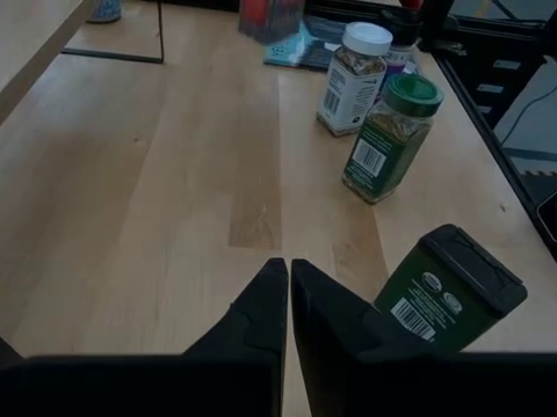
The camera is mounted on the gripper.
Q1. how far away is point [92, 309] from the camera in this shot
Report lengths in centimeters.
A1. about 24.5 centimeters

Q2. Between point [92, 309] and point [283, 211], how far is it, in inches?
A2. about 6.7 inches

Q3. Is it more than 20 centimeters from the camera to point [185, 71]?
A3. yes

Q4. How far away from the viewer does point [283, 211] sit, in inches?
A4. about 13.1 inches

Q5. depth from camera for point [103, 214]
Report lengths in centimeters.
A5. about 29.8 centimeters

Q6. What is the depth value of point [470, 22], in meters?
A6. about 0.668 meters

